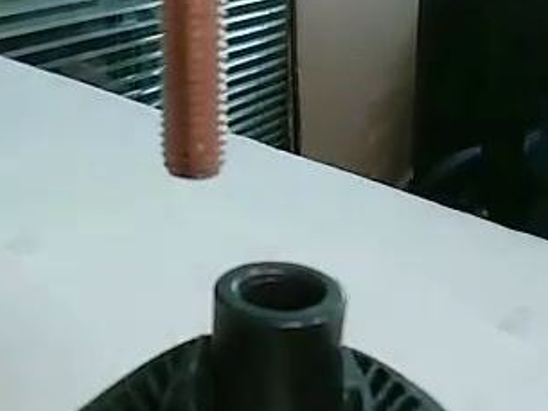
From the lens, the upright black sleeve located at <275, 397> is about 4.6 in away.
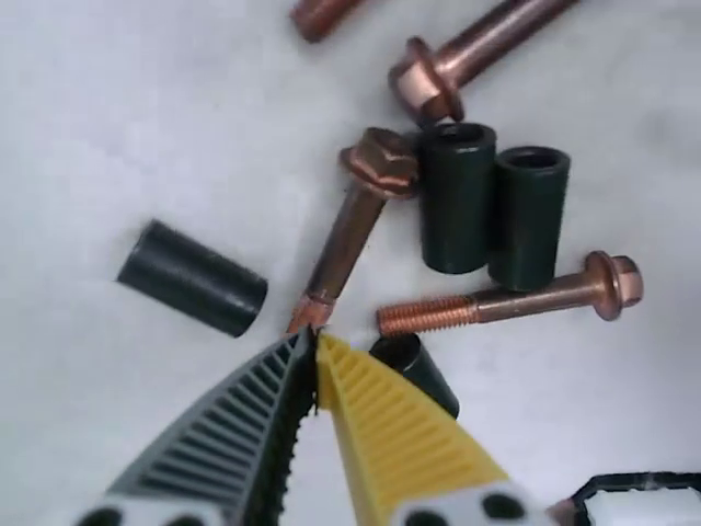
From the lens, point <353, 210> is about 5.0 in away.
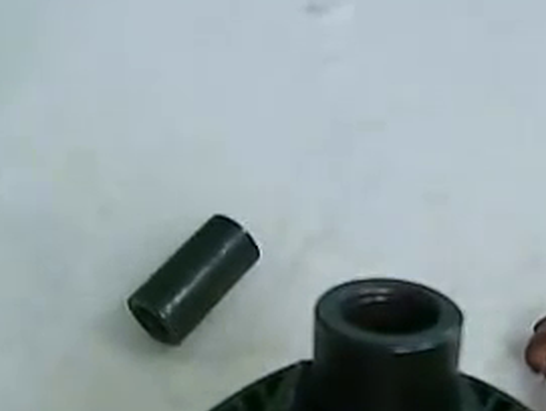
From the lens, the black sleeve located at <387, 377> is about 4.4 in away.
